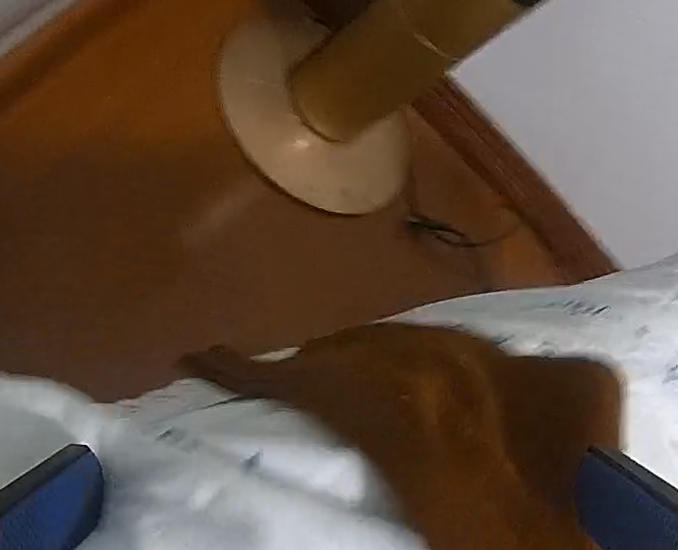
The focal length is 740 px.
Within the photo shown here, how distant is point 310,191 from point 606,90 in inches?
18.05

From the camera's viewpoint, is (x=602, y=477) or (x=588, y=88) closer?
(x=602, y=477)

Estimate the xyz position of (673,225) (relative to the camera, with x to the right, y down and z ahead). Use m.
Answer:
(0.541, -0.081, 1.120)

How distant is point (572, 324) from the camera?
279 millimetres

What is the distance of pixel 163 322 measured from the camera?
0.77m

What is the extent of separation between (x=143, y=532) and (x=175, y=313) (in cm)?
67.2

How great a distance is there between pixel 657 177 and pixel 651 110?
0.395 feet

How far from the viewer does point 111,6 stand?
75.5 cm

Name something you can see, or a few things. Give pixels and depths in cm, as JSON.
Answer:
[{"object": "wooden floor", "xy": [36, 234], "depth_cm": 71.1}]

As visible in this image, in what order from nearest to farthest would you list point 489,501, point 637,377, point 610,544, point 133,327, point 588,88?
point 610,544, point 489,501, point 637,377, point 133,327, point 588,88

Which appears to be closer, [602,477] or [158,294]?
[602,477]

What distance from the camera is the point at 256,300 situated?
2.802 feet

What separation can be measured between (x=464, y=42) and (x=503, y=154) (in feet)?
1.19

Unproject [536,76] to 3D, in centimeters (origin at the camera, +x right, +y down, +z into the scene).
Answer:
(28.8, -29.2, 104.0)

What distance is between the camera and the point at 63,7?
2.087ft

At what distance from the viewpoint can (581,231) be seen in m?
1.19

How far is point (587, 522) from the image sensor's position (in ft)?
0.42

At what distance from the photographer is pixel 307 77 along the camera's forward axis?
3.082 ft
